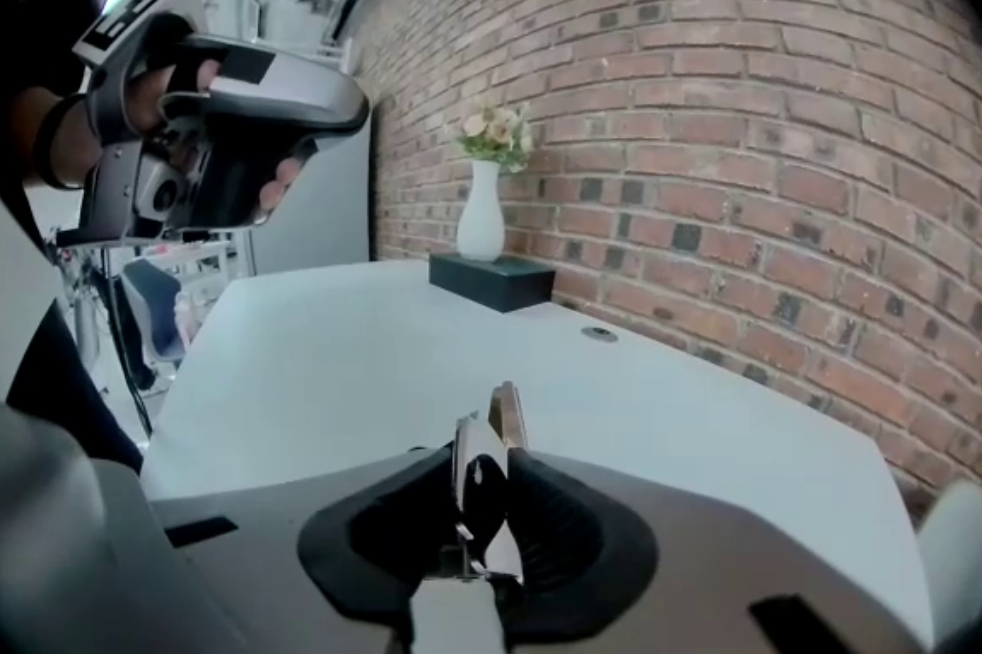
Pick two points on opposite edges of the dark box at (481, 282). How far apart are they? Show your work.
Actual span: about 28.3 cm
Edges: (430, 280), (552, 287)
Span in pixels = sqrt((552 - 430)^2 + (287 - 280)^2) = 122 px
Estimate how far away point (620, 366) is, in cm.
31.3
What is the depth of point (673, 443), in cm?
19.0
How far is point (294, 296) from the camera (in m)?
0.482
